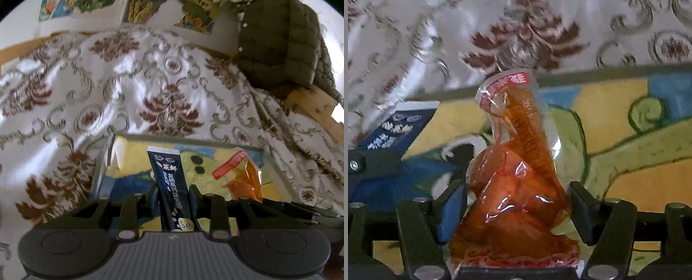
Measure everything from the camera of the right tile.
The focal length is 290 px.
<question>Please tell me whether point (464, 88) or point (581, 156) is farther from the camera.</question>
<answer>point (464, 88)</answer>
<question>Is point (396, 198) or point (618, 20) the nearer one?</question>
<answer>point (396, 198)</answer>
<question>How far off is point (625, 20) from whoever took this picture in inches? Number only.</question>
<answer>14.0</answer>
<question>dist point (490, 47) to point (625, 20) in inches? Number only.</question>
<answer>7.6</answer>
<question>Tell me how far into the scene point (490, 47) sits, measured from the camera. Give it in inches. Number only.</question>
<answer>15.7</answer>
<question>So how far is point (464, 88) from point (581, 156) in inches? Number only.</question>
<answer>6.2</answer>
